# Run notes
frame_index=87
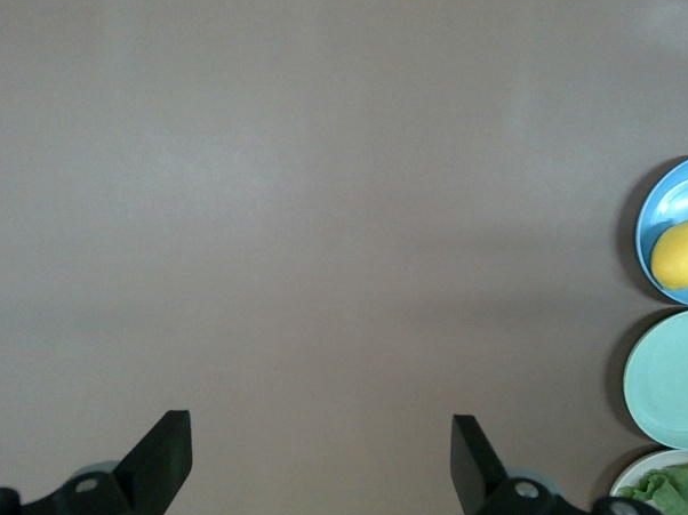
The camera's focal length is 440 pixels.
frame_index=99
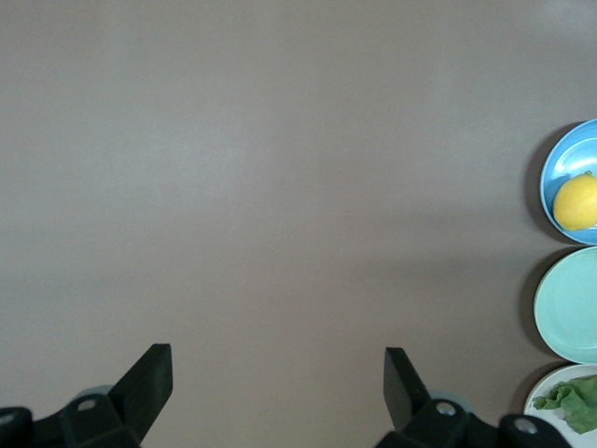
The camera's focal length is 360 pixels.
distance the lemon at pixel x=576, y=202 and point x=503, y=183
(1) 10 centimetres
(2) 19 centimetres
(1)
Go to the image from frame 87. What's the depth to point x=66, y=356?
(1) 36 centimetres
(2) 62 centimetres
(2)
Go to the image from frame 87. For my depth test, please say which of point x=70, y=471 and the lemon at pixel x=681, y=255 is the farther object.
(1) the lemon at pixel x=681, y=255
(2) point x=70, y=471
(2)
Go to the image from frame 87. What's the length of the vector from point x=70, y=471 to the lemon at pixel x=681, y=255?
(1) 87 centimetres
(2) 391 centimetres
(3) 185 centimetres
(1)
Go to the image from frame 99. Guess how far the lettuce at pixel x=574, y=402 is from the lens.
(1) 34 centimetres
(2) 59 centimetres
(2)
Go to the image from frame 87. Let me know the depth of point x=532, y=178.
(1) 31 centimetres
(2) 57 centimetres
(2)
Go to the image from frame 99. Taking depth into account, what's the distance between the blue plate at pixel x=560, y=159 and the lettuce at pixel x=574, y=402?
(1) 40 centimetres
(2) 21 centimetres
(1)
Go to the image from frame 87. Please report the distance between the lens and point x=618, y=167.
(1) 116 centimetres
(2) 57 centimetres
(2)
